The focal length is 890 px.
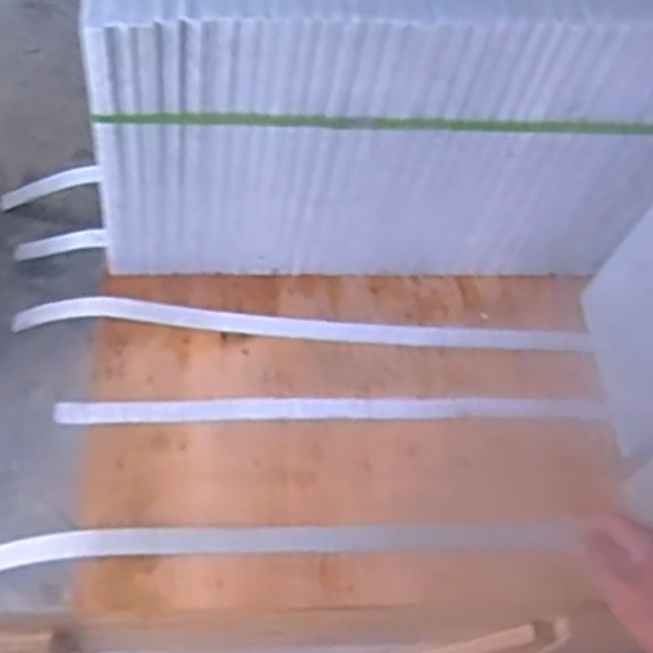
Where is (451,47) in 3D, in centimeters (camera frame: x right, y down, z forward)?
(16.5, -37.0, 115.2)

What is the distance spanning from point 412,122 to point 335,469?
0.578 m

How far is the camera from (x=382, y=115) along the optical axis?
1252mm

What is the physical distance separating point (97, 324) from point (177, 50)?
57.5cm

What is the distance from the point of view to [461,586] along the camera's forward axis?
137.5 centimetres

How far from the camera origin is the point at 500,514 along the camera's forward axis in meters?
1.500

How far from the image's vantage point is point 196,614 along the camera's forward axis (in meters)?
1.363

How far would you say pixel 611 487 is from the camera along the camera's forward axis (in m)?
1.489

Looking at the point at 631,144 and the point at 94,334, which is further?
the point at 94,334

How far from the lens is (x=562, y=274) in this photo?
5.463 feet

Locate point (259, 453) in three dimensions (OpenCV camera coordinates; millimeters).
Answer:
(-110, 199, 1464)

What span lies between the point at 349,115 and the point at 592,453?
26.90 inches

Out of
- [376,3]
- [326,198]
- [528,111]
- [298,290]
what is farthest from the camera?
[298,290]

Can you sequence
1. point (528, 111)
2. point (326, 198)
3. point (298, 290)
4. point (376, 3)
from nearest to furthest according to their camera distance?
point (376, 3), point (528, 111), point (326, 198), point (298, 290)

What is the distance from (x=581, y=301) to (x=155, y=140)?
851 mm

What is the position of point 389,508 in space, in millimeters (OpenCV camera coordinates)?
(98, 287, 1492)

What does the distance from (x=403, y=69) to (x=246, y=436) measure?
63.5 cm

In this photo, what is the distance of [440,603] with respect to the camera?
1.378 metres

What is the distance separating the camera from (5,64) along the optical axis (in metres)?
2.008

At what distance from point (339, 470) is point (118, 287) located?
20.66 inches

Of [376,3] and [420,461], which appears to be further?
[420,461]

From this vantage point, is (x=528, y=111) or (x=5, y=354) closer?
(x=528, y=111)

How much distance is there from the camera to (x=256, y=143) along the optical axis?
1.295m
